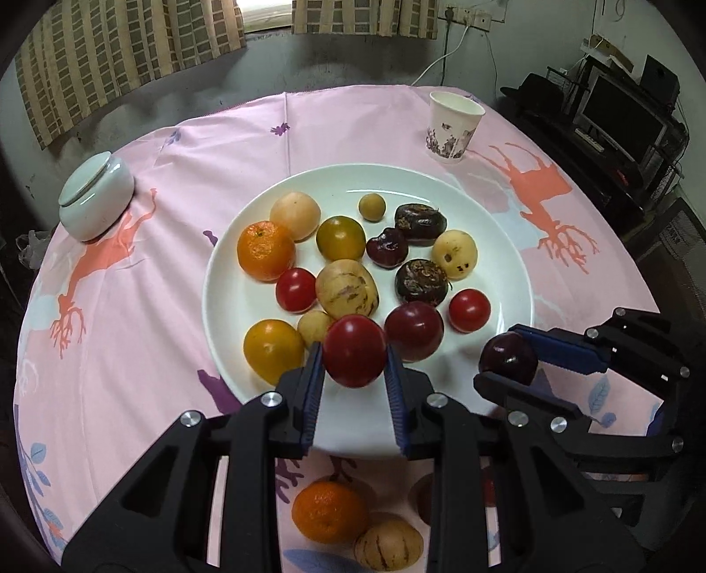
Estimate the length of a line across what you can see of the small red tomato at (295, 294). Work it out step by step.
Actual size: about 3.1 cm
Edge pixels: (295, 267), (295, 312)
Apparent size = 312 - 267 = 45 px
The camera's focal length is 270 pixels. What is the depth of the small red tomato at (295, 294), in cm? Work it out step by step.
Distance from the camera = focal length * actual size / apparent size = 270 * 3.1 / 45 = 18.6 cm
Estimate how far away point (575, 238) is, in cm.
24.5
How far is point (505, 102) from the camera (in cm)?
89.8
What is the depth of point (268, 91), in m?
0.759
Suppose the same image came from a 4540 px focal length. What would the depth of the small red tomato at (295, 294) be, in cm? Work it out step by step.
Distance from the camera = focal length * actual size / apparent size = 4540 * 3.1 / 45 = 312.8 cm
